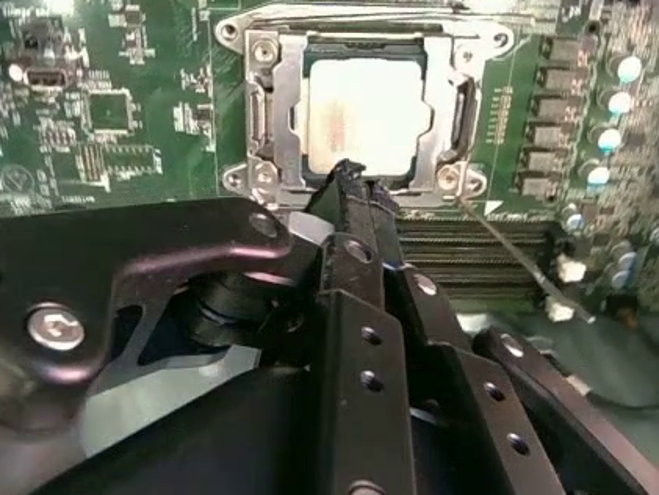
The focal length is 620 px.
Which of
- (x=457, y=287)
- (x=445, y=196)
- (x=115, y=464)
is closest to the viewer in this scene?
(x=115, y=464)

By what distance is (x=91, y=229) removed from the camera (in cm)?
8.6

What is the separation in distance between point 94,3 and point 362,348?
0.17 meters

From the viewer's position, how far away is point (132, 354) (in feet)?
0.31

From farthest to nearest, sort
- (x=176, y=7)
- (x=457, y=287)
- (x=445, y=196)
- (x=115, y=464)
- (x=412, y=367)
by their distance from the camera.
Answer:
(x=457, y=287) → (x=445, y=196) → (x=176, y=7) → (x=412, y=367) → (x=115, y=464)

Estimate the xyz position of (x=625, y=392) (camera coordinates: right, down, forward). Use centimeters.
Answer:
(11.4, 5.6, 24.3)

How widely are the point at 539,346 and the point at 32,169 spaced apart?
216 millimetres

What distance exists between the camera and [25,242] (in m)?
0.08

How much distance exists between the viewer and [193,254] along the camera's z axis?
0.09m

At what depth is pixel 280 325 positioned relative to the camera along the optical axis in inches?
4.37

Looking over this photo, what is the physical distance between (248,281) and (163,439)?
41 millimetres

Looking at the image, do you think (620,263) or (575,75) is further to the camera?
(620,263)

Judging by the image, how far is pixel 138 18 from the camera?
20.7cm

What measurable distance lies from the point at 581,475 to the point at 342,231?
64 mm

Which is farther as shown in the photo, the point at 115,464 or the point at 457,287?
the point at 457,287

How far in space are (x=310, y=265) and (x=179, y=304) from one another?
2.6cm

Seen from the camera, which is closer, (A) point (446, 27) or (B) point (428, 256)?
(A) point (446, 27)

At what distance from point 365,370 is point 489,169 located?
0.573 ft

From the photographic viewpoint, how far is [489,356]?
0.376 ft

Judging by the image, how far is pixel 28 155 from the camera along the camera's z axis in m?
0.23

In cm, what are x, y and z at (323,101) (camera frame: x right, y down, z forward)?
(-0.2, -5.1, 21.7)

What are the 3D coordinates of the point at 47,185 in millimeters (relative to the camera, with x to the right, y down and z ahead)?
(-110, -24, 239)

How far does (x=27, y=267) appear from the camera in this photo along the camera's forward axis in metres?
0.07
